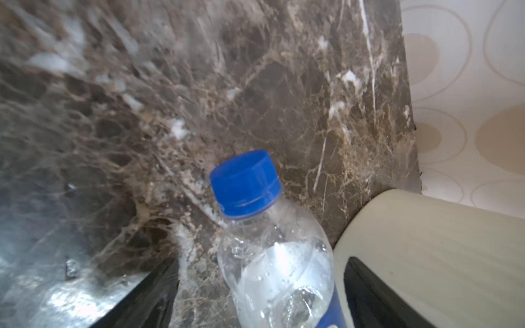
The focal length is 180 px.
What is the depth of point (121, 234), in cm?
8.4
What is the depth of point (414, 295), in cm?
12.5
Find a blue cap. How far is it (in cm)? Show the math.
Location: (245, 180)
Edge pixels: (215, 196), (276, 174)
Apparent size = √((276 − 215)² + (196 − 174)²) = 65 px
Actual size ≈ 2.9 cm
Depth = focal length × actual size / apparent size = 180 × 2.9 / 65 = 8.0 cm
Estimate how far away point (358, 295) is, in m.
0.08
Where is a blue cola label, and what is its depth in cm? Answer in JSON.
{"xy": [330, 317], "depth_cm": 8.7}
